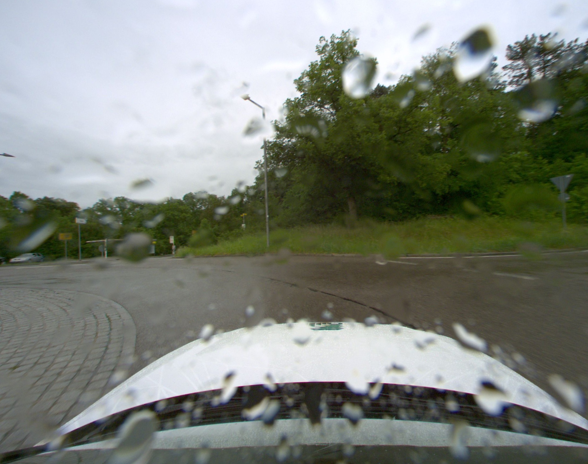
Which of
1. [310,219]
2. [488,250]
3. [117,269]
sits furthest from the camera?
[310,219]

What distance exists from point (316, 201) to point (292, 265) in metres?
18.0

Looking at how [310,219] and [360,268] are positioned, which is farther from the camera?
[310,219]

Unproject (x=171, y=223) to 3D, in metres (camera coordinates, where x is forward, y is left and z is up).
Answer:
(70.80, 31.45, 2.26)

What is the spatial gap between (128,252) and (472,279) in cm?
5176

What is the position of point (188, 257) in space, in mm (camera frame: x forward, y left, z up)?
(17255, 6620, -1543)

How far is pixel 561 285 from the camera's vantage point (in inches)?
182

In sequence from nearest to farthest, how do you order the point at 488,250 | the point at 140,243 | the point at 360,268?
the point at 360,268
the point at 488,250
the point at 140,243

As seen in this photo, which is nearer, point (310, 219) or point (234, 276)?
point (234, 276)

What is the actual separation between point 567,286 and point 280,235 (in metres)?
14.1

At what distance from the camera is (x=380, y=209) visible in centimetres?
2129

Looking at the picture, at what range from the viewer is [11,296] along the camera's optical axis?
7.52 meters

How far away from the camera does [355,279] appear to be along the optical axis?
6698mm

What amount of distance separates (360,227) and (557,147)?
78.3ft

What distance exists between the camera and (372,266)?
821 cm

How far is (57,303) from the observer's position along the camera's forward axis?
21.6 ft

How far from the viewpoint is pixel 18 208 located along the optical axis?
6044cm

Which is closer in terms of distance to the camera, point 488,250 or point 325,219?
point 488,250

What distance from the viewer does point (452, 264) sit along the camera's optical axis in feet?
24.7

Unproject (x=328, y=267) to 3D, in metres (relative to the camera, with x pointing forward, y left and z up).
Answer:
(8.50, -1.14, -1.14)

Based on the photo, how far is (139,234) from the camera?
52.6 m

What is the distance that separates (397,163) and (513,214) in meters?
8.75

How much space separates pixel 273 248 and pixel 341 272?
22.9ft
